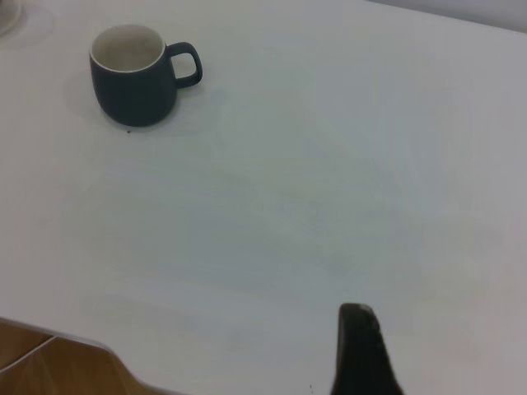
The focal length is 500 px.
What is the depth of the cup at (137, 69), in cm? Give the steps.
Real size ≈ 10.5 cm
Edge pixels: (101, 107), (164, 42)
Size in pixels = √((164 − 101)² + (107 − 42)²) = 91 px
Distance from the camera = focal length × real size / size in pixels = 500 × 10.5 / 91 = 57.7 cm
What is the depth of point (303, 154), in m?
0.58
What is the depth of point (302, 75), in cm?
64.9
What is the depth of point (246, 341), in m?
0.47
